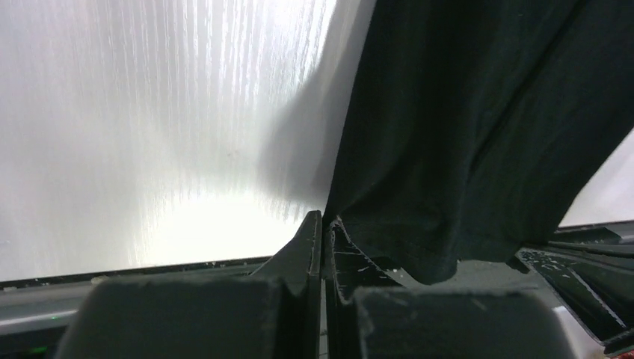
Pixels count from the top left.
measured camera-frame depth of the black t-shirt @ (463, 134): 17 cm
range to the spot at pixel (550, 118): 20 cm
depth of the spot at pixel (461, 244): 24 cm
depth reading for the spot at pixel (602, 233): 33 cm
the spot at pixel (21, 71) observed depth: 11 cm
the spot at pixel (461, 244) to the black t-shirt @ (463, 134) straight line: 10 cm
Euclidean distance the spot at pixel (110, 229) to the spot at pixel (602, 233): 43 cm
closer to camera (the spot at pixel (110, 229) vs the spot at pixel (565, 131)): The spot at pixel (110, 229)
